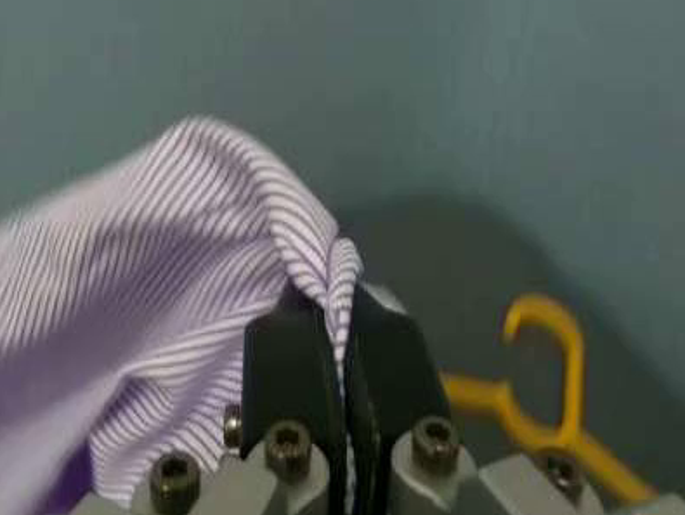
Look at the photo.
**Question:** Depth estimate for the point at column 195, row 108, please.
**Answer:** 18.0 inches

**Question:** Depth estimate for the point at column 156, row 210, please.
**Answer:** 5.6 inches

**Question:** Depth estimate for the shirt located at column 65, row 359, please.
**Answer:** 5.7 inches

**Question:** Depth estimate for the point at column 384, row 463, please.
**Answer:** 3.9 inches

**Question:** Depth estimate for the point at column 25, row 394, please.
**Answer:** 5.8 inches

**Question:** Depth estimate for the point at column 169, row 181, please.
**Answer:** 5.6 inches

